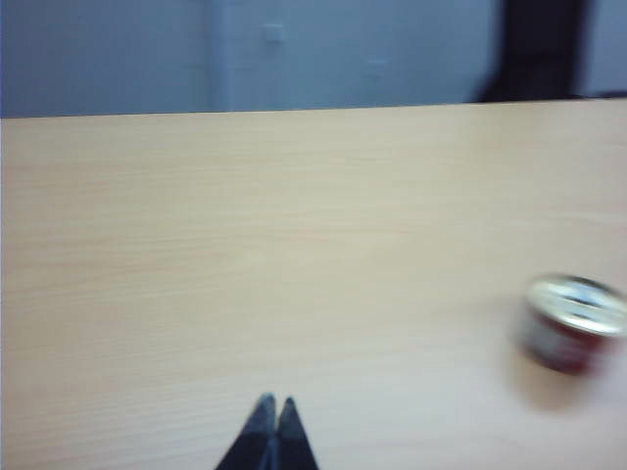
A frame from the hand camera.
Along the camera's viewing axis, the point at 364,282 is 349 millimetres out.
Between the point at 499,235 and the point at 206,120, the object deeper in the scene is the point at 206,120.
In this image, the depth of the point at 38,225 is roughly 410 millimetres.
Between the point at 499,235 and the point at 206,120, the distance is 445 millimetres.
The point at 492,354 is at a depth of 290 millimetres.
